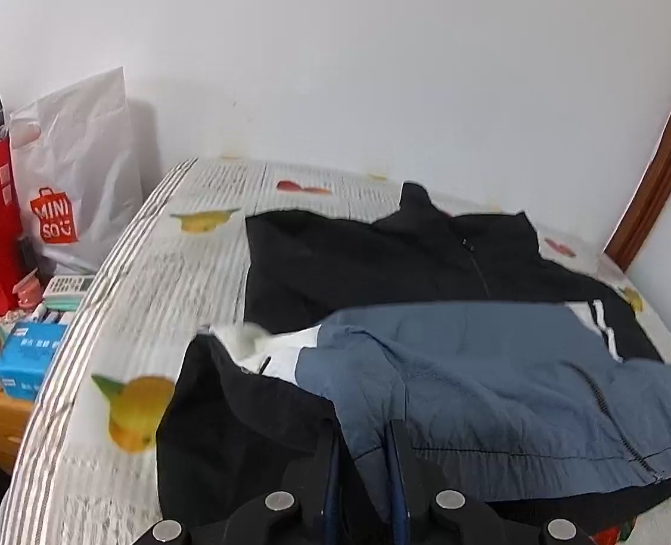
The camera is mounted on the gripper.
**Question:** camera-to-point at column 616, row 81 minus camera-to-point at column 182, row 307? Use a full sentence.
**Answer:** The point at column 616, row 81 is more remote from the camera than the point at column 182, row 307 by 22.4 cm.

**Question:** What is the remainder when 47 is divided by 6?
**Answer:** The remainder is 5.

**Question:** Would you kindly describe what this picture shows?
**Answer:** The picture shows a black, blue and white garment spread out on a fruit-patterned cloth in front of a dark gripper, with a white plastic bag and assorted items to the left against a white wall.

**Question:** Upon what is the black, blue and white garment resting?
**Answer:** The garment is resting on a flat surface covered with a fruit-patterned cloth.

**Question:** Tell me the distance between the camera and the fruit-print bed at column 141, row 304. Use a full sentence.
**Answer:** The camera sees the fruit-print bed at column 141, row 304 at a depth of 27.8 cm.

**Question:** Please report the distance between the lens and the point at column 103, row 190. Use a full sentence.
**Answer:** The distance from the camera to the point at column 103, row 190 comes out to 46.8 cm.

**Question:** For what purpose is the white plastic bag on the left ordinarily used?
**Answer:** It is ordinarily used for carrying purchased goods.

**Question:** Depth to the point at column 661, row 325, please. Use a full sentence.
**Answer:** The estimated depth of the point at column 661, row 325 from the camera is 48.4 cm.

